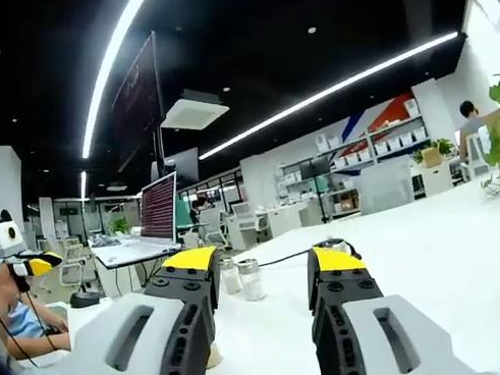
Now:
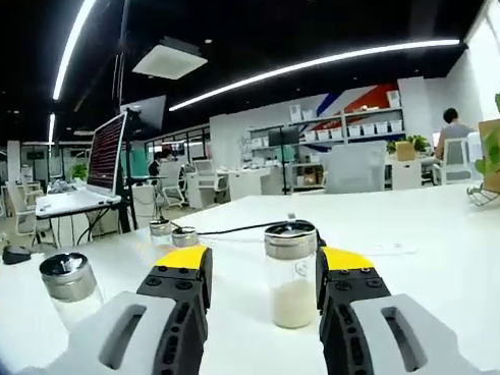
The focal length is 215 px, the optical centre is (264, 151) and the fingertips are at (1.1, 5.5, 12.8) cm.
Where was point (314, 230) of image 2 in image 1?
[343, 243]
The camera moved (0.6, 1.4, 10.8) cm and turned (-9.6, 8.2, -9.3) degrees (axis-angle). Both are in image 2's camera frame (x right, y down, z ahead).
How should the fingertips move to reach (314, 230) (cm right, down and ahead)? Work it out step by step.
Match in image 1: (343, 243)
Lens distortion: too large to triangulate
Depth by eye ≈ 20.1 cm
Right of the camera ≈ 4.9 cm
Down from the camera ≈ 7.9 cm
Offset = (right, down, depth) − fingertips = (4.9, 7.9, 20.1) − (1.1, 5.5, 12.8) = (3.8, 2.4, 7.3) cm
If I closed now, would that point be between the fingertips? no
